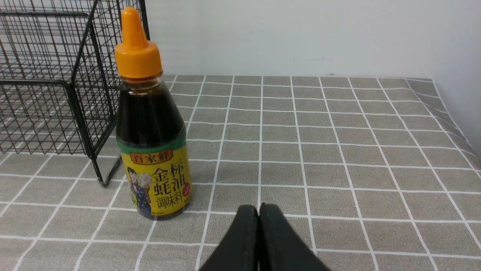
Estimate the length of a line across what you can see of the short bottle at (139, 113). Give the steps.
Physical size ~ 4.6 cm
Endpoints: (117, 116), (178, 110)
Apparent size = sqrt((178 - 117)**2 + (116 - 110)**2) = 61 px
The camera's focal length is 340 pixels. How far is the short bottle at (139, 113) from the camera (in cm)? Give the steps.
Depth = focal length * physical size / apparent size = 340 * 4.6 / 61 = 25.6 cm
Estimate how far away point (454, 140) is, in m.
0.413
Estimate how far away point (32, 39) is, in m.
0.527
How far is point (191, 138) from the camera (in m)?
0.422
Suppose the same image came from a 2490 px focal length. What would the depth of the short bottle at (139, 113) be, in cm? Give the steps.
Depth = focal length * physical size / apparent size = 2490 * 4.6 / 61 = 187.8 cm
